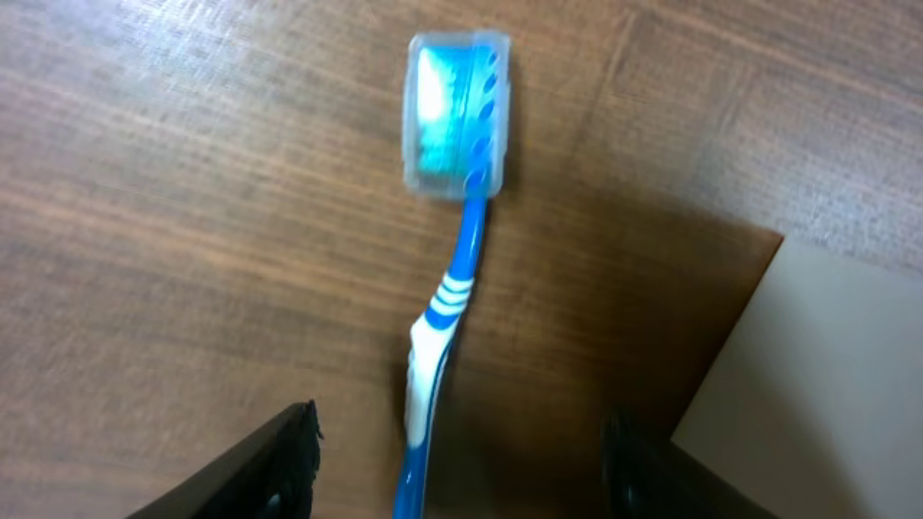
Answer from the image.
1. Sighting down the gripper, is the blue toothbrush within 3 centimetres of that line?
No.
2. find the forward offset of the blue toothbrush from the fingertips along the gripper's pointing direction
About 4.0 centimetres.
